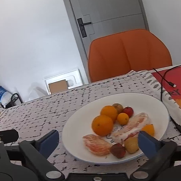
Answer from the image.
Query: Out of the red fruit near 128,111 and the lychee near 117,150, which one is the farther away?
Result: red fruit
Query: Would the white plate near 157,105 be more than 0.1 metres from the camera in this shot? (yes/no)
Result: yes
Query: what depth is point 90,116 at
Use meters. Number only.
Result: 0.336
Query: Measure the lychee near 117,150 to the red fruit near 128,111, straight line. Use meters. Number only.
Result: 0.111
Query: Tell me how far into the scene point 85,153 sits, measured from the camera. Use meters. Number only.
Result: 0.234
